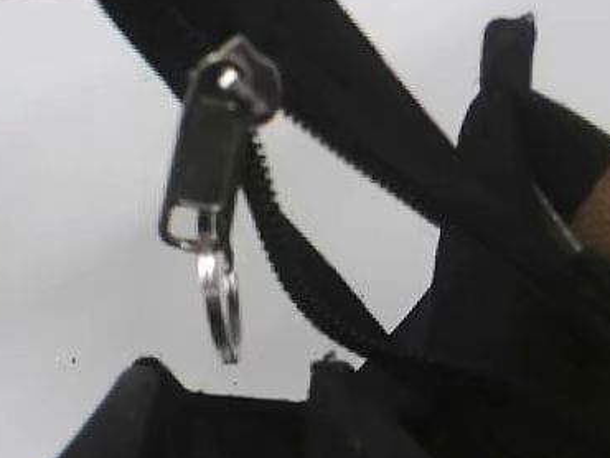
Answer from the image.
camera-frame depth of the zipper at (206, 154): 97mm
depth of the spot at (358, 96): 105mm
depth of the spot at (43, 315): 346mm
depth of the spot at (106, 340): 336mm
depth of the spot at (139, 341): 334mm
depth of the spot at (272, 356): 325mm
